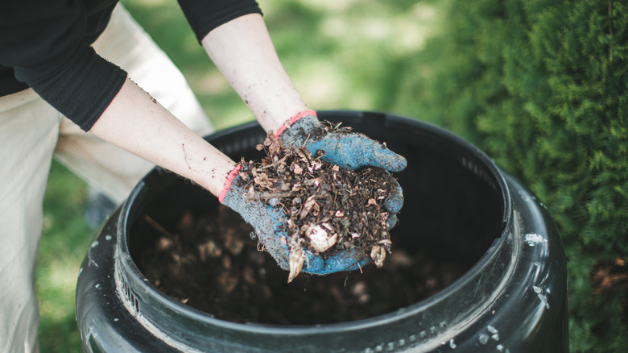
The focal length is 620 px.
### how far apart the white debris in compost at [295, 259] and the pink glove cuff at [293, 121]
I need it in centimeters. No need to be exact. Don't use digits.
twenty-seven centimetres

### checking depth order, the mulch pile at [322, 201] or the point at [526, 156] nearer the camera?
the mulch pile at [322, 201]

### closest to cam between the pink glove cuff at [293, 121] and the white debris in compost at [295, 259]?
the white debris in compost

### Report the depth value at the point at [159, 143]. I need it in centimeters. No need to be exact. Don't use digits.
ninety-five centimetres

